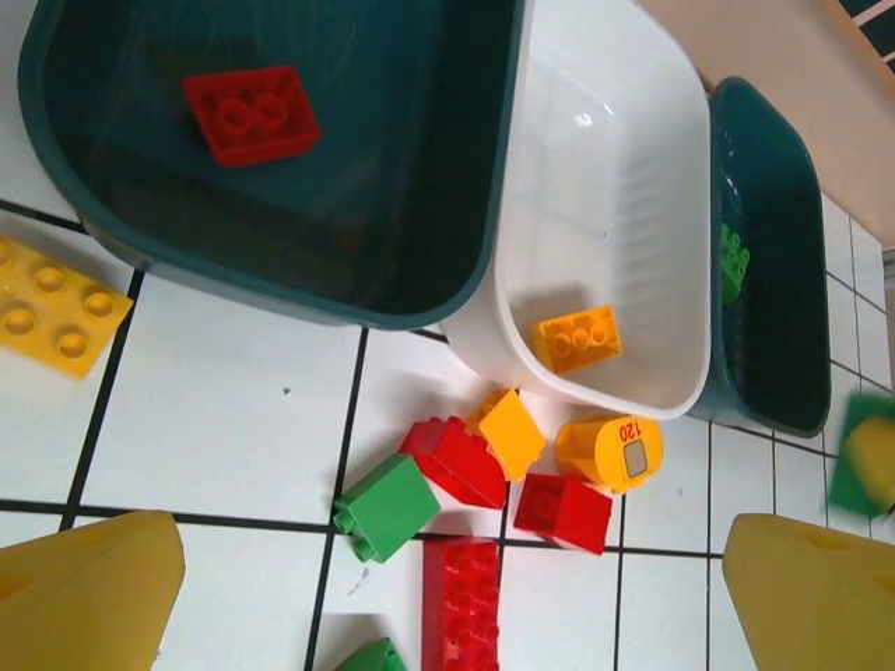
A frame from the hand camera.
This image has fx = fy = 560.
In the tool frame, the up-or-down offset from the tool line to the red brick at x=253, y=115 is 0.054 m up.
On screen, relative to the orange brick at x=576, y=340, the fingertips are lower.
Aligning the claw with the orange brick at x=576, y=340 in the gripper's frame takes 0.075 m right and 0.073 m down.
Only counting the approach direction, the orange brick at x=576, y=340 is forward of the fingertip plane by 0.223 m.
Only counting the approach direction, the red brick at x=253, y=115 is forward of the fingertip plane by 0.174 m.
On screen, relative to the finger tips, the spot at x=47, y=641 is lower.
